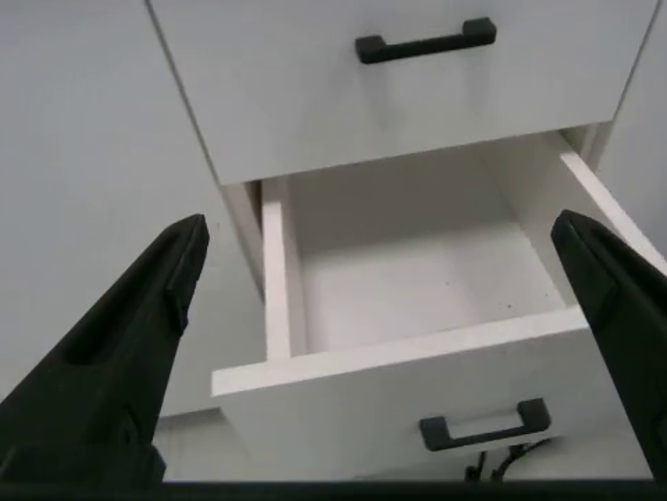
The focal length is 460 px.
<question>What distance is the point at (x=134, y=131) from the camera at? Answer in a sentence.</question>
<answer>It's roughly 37.9 centimetres from the lens.</answer>
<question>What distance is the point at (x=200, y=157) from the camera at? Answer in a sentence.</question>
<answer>It's roughly 40.3 centimetres from the lens.</answer>
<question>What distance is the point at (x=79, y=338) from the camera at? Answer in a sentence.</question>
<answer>It's roughly 8.6 centimetres from the lens.</answer>
